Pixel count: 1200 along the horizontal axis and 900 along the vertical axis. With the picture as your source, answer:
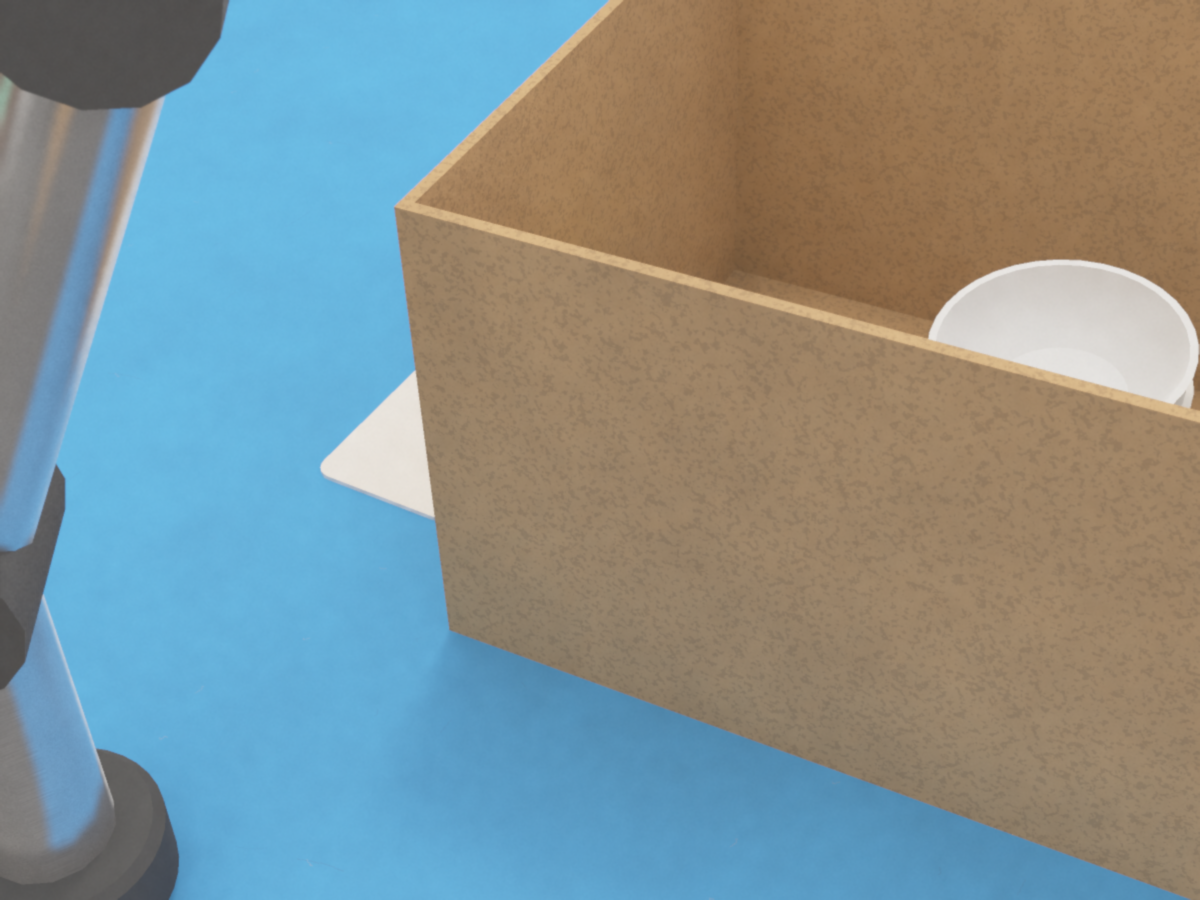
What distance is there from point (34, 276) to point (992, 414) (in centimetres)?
29.4

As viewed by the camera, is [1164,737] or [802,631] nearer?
[1164,737]

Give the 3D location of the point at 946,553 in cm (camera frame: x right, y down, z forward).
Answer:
(12.0, 3.6, 62.5)

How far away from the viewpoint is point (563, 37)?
1.191 metres

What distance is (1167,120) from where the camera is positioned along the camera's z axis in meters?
0.813

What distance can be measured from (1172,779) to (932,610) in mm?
103

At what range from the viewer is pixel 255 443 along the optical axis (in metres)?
0.892

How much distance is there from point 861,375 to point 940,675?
0.134 m

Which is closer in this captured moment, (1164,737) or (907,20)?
(1164,737)

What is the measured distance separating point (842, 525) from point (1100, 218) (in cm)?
29.9

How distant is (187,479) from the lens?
87.3cm

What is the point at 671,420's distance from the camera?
64.8 centimetres

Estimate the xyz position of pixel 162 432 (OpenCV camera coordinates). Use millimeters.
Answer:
(-217, -9, 901)

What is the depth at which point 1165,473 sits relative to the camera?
0.561m

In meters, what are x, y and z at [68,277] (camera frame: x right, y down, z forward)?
(-0.143, -0.047, 0.489)

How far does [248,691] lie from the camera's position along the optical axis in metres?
0.770

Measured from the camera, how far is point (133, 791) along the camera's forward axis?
68.7 centimetres

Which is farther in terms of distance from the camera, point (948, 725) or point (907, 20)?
point (907, 20)

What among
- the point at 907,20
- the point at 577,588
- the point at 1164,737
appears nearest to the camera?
the point at 1164,737

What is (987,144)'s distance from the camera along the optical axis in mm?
863

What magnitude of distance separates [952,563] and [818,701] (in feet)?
0.343

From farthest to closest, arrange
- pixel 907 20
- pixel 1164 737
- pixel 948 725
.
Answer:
1. pixel 907 20
2. pixel 948 725
3. pixel 1164 737

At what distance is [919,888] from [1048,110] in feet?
1.205
